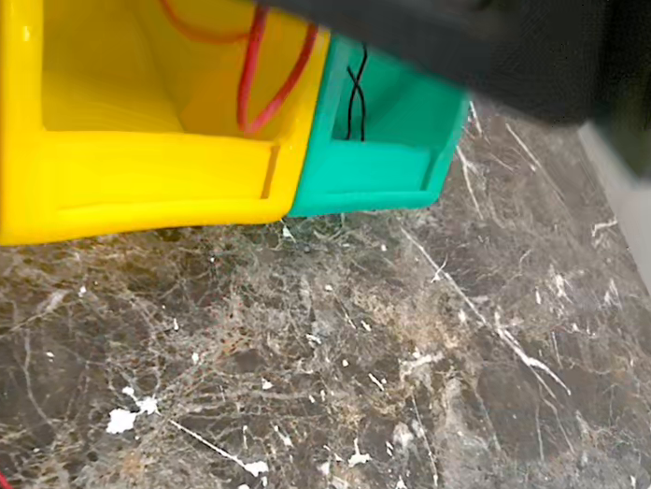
### Which is closer to where the photo was taken from, pixel x=438, y=292 or pixel x=505, y=37?
pixel x=505, y=37

### Quick one: depth of pixel x=262, y=193, in cm? Leave out the unit.
24.4

### Of pixel x=484, y=206 and pixel x=170, y=384, which has the smaller depth?
pixel x=170, y=384

### From pixel x=505, y=37, how far is pixel x=580, y=45, in cm? Leave out the unit.
1.1

### Any idea how far pixel x=484, y=206 is from pixel x=262, y=193, in cm? Leave out the unit.
26.4

### Camera-to-pixel x=580, y=45 range, in cm? Leave out the unit.
10.8

### how far apart pixel x=170, y=384 and pixel x=360, y=12
(Unit: cm) Leave out the unit.
14.3

### Camera distance of pixel x=360, y=12, in cm? Leave out the unit.
11.8

